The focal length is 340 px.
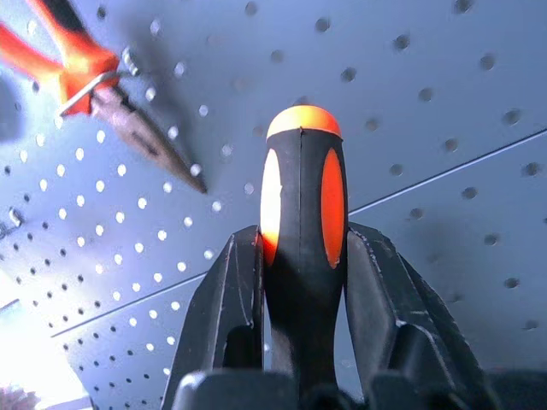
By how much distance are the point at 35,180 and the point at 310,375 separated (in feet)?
0.75

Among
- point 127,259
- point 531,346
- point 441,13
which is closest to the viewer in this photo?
point 441,13

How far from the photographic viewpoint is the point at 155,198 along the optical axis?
20.3cm

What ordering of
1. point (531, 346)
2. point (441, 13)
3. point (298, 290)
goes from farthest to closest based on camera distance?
point (531, 346) → point (441, 13) → point (298, 290)

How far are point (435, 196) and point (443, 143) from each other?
2.6 centimetres

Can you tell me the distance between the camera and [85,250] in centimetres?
23.6

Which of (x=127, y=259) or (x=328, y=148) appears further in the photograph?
(x=127, y=259)

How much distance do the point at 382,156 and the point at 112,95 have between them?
0.437 ft

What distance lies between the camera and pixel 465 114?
14.7 centimetres

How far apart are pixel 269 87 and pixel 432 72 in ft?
0.24

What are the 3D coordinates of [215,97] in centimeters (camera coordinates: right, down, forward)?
(-2.9, -5.5, 17.0)

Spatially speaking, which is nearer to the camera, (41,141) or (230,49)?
(230,49)

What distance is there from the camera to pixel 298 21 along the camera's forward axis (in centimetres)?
15.0

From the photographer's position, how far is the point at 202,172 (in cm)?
18.7

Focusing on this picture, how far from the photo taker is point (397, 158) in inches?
6.35

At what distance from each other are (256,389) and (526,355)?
7.74 inches

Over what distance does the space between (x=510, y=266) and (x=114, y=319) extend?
261 millimetres

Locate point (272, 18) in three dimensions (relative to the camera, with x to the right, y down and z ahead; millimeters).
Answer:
(-1, -86, 152)

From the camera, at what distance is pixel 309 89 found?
15.8cm

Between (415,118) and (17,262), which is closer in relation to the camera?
(415,118)

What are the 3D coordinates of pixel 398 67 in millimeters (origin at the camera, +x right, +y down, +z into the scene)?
(55, -61, 147)

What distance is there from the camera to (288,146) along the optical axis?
9.2cm

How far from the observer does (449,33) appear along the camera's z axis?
0.14 m
